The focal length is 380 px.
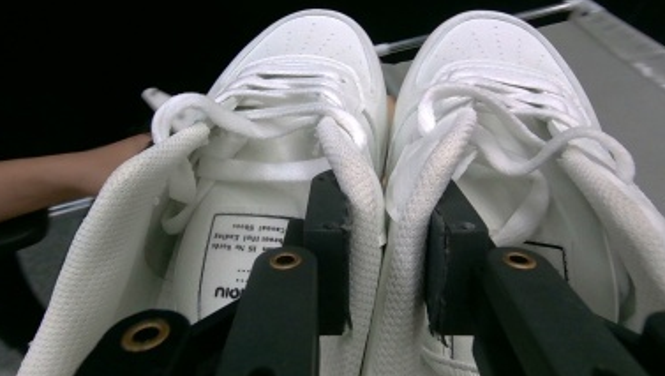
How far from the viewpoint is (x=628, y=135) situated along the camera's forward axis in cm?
33.6

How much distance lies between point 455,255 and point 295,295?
34mm

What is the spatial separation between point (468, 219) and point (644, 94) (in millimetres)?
412

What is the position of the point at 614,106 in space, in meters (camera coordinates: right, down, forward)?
(0.275, -0.079, 0.357)

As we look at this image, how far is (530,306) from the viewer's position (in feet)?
0.194

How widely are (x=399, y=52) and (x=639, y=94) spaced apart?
0.242 m

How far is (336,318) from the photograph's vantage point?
0.083m

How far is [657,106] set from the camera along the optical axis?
352 millimetres

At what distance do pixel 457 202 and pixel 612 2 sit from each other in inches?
54.23

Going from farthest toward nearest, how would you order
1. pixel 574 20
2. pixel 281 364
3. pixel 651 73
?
pixel 574 20 → pixel 651 73 → pixel 281 364

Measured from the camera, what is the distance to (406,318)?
0.088m

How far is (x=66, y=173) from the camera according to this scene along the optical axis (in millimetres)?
425

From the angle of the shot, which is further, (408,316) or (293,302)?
(408,316)

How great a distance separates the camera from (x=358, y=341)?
0.091 meters

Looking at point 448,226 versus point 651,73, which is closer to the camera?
point 448,226

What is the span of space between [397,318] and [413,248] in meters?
0.017

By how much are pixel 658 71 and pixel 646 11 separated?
0.980m

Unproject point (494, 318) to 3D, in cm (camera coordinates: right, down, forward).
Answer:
(3.0, 2.4, 6.9)

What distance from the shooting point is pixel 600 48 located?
411 mm

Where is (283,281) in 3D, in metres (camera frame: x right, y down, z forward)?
(-0.008, 0.016, 0.066)

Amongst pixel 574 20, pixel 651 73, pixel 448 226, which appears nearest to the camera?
pixel 448 226

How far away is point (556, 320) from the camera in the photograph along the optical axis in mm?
56

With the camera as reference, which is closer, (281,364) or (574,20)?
(281,364)
